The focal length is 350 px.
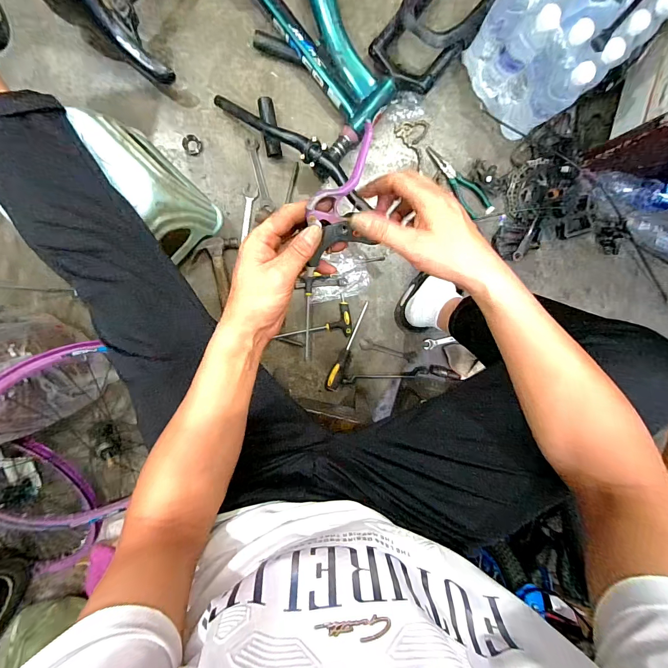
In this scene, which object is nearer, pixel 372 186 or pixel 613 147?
pixel 372 186

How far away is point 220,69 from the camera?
75.3cm

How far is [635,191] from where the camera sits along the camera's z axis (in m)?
0.80

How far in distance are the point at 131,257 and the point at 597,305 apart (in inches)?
39.94

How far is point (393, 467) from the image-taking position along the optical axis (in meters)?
0.45

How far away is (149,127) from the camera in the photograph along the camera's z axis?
0.76 metres

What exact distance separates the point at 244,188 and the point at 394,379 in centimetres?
57.3

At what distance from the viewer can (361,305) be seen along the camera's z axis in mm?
835

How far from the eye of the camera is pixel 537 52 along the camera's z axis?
24.30 inches

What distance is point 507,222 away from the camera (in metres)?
0.83

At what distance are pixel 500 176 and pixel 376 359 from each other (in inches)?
20.46

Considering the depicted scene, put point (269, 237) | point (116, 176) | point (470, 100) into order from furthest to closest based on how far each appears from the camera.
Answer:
point (470, 100)
point (116, 176)
point (269, 237)

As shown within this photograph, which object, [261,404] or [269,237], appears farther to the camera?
[261,404]

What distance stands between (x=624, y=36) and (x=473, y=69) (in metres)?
0.26

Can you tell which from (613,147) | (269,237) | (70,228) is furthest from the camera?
(613,147)

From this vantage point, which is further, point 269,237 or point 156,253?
point 156,253

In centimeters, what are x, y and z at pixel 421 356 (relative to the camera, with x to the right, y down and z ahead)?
(21.7, 5.6, 86.0)

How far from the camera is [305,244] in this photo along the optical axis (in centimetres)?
33.7

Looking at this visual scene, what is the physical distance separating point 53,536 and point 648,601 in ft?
3.66

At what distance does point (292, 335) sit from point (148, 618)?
619 mm

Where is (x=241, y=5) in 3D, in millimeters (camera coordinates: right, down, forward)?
(-196, -695, 735)

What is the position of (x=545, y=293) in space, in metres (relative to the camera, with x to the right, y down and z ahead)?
(0.526, -0.100, 0.863)

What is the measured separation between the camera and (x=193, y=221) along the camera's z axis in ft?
2.25
